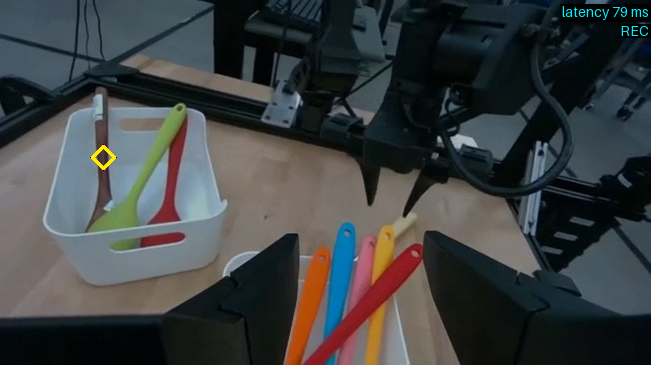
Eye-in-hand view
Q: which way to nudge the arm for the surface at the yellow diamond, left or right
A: left
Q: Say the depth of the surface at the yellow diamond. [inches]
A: roughly 13.7 in
